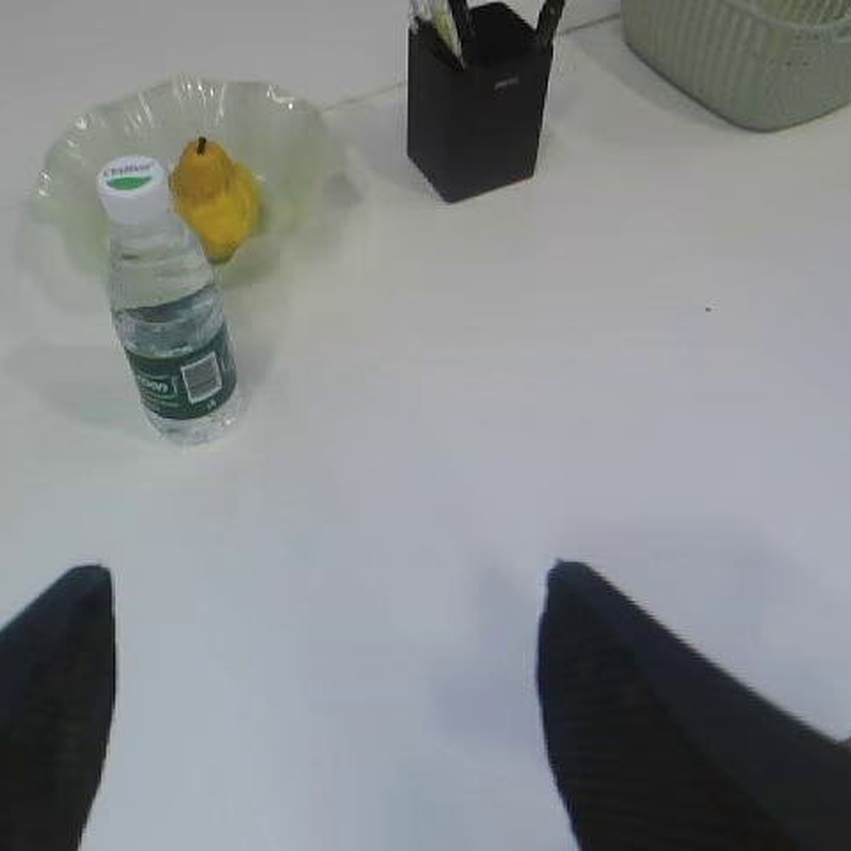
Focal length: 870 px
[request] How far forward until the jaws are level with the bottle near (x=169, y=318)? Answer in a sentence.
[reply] Along where the gripper points, the separation between its tips and the bottle near (x=169, y=318) is 32.8 centimeters.
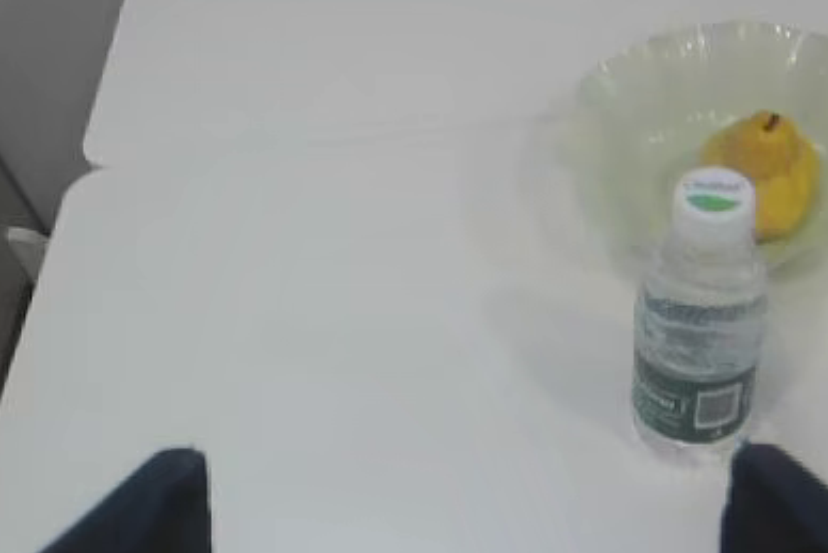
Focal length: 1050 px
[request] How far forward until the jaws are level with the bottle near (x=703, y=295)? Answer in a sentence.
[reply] Along where the gripper points, the separation between its tips and the bottle near (x=703, y=295) is 30.4 centimeters.
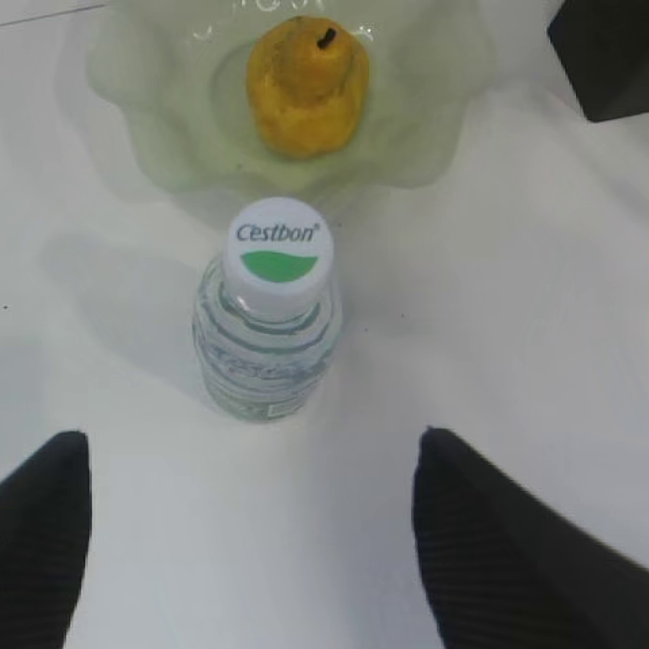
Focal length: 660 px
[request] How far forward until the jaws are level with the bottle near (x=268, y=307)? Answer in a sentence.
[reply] Along where the gripper points, the separation between its tips and the bottle near (x=268, y=307) is 7.6 centimeters.
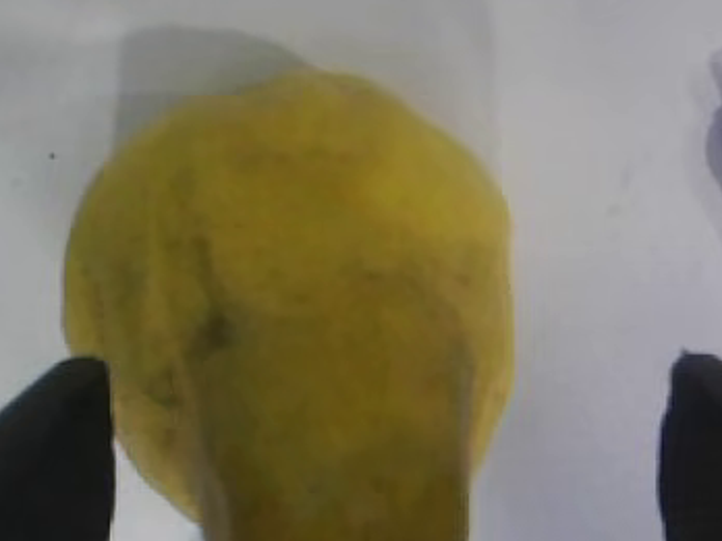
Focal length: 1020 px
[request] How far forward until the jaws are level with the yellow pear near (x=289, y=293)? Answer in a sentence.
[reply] Along where the gripper points, the separation between its tips and the yellow pear near (x=289, y=293) is 0.8 centimeters.
